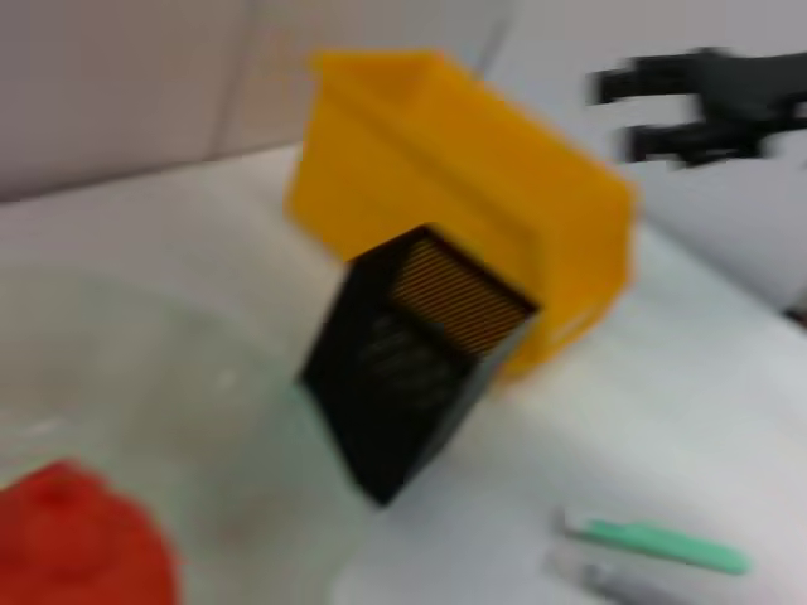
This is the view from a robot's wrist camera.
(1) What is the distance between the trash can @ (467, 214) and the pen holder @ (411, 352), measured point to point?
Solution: 13.3 cm
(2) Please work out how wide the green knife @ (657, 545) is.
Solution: 1.7 cm
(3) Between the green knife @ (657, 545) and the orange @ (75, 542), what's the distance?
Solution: 31.1 cm
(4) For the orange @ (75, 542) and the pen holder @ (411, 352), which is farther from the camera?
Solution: the pen holder
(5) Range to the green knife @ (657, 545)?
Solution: 42.2 cm
